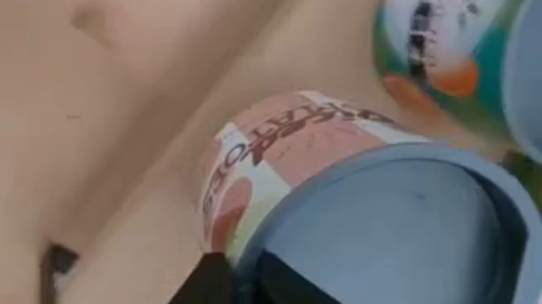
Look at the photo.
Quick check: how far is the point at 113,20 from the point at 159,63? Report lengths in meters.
0.025
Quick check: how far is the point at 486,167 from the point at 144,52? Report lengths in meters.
0.142
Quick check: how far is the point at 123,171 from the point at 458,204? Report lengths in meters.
0.142
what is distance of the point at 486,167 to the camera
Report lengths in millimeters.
115
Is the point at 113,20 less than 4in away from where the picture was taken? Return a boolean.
False
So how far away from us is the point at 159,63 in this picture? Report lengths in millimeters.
216
